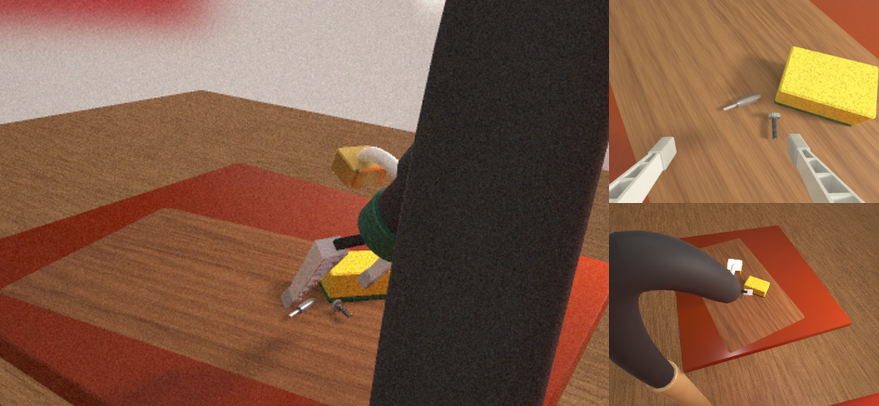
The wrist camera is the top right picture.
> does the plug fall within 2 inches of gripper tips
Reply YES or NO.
NO
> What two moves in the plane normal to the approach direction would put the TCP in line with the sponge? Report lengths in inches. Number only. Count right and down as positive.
[+3.7, -1.4]
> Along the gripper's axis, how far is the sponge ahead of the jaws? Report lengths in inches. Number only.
1.7
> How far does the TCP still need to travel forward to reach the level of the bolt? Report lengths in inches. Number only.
1.9
